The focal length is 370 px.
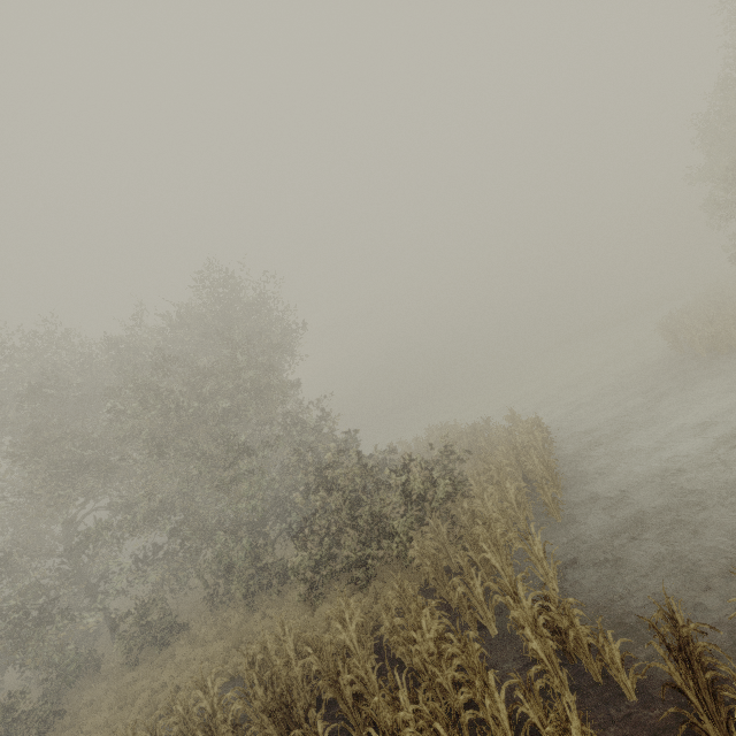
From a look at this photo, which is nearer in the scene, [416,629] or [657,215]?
[416,629]

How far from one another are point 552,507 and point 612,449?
5.41 meters

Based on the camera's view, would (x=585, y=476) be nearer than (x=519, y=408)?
Yes

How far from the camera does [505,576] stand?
30.6 ft

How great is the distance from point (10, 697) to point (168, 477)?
8339 mm

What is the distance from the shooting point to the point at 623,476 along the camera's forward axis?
12516 mm

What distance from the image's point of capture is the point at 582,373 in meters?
32.3

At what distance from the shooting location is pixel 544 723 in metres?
5.48

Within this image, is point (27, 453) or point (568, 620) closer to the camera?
point (568, 620)

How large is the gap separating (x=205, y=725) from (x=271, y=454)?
14845mm

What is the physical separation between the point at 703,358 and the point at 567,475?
13.2 meters

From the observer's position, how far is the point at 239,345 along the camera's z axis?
18875 millimetres

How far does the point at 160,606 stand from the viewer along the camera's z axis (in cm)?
1600

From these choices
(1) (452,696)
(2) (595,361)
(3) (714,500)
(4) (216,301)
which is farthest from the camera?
(2) (595,361)

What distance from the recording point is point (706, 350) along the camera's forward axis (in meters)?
21.5

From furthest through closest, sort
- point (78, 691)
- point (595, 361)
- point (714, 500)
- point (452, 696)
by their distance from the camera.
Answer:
point (595, 361) → point (78, 691) → point (714, 500) → point (452, 696)

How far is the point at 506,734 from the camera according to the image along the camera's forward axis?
534 centimetres

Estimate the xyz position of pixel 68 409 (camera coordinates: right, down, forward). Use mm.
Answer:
(-14984, 2099, 18406)

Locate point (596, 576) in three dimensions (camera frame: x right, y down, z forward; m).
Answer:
(5.43, 4.97, 8.76)

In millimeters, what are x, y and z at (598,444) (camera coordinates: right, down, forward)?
(10035, 3328, 16016)

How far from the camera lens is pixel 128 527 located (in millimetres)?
16062
